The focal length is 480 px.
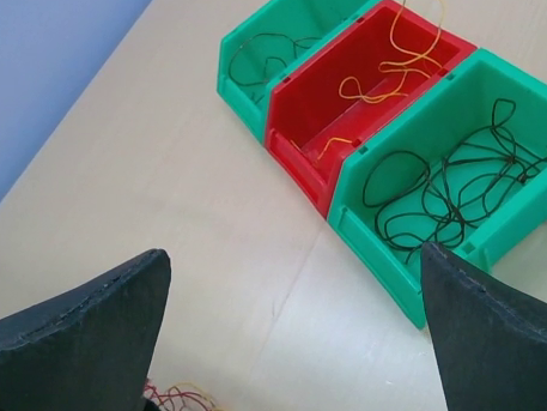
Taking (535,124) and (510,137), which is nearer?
(535,124)

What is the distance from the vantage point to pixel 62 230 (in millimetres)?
601

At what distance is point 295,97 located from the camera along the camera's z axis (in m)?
0.439

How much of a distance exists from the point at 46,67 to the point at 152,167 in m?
0.322

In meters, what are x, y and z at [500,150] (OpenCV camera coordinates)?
(0.191, -0.046, 0.382)

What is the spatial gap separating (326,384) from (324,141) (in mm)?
226

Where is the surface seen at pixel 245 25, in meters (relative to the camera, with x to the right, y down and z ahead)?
(-0.029, -0.192, 0.504)

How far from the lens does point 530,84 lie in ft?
1.038

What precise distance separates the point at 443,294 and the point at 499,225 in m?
0.187

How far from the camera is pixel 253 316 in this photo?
16.60 inches

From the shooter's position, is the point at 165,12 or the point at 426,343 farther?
the point at 165,12

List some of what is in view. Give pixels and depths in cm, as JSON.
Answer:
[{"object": "red bin", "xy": [305, 171], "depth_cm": 41.6}]

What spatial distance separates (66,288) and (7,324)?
49.4 centimetres

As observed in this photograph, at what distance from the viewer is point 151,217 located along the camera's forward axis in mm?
541

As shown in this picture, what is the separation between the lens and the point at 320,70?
0.433 metres

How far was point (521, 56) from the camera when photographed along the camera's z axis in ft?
1.404

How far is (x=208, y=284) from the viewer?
18.10 inches

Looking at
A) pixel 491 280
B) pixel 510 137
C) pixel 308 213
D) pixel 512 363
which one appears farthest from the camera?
pixel 308 213
